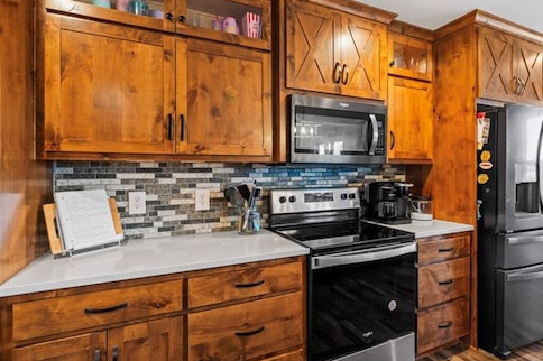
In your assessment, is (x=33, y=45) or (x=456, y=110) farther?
(x=456, y=110)

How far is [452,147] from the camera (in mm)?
2306

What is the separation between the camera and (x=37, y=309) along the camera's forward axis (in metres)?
1.17

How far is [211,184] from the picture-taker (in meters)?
2.06

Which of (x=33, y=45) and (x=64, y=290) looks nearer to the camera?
(x=64, y=290)

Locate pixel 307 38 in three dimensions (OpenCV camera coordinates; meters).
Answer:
(0.24, -0.90, 1.96)

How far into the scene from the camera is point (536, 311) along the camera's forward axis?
2105 mm

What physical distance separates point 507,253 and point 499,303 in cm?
35

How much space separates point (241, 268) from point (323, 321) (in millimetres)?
557

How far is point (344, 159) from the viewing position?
204 cm

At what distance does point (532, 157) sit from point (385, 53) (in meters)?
1.33

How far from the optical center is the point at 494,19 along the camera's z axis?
219 centimetres

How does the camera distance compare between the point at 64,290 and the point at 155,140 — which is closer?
the point at 64,290

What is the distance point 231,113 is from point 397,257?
52.0 inches

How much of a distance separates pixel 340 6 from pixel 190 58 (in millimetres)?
1079

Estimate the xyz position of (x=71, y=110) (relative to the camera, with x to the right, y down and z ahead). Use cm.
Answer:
(-94, -33, 153)

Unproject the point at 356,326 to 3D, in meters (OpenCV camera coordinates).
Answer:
(0.49, 0.84, 1.69)

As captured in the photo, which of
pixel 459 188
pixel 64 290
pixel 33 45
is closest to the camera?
pixel 64 290

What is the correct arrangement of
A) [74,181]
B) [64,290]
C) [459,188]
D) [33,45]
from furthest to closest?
[459,188] > [74,181] > [33,45] > [64,290]

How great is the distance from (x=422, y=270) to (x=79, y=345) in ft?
6.31

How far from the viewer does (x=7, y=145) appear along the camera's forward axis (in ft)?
4.12

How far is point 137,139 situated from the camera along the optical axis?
5.36 ft

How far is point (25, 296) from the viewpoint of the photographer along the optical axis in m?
1.16
